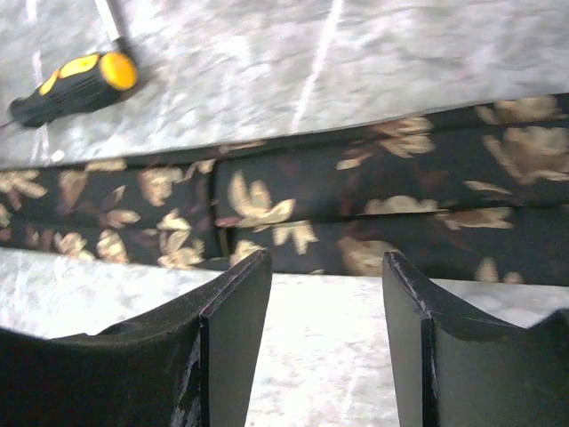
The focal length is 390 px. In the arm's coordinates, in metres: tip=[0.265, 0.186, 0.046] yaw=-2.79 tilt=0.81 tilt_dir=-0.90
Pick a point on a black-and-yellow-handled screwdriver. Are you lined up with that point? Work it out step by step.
Black-and-yellow-handled screwdriver: at (92, 82)
Spot straight below the gripper: (352, 243)
Gap right in the image ≈ -0.127 m
Gap up in the image ≈ 0.078 m
Image right, in the arm's axes = (cos(yaw), sin(yaw)) = (cos(-2.79), sin(-2.79)) = (-0.939, -0.344)
Image up, in the arm's axes = (-sin(yaw), cos(yaw)) = (0.344, -0.939)
Move = gap right × image right + gap up × image up = -0.127 × (-0.939, -0.344) + 0.078 × (0.344, -0.939) = (0.146, -0.030) m
Goal = tip + move = (0.265, 0.186) + (0.146, -0.030) = (0.411, 0.156) m
Distance to move = √(0.146² + (-0.030)²) = 0.149 m
Lined up (within 0.02 m)? 0.149 ≥ 0.02, so no
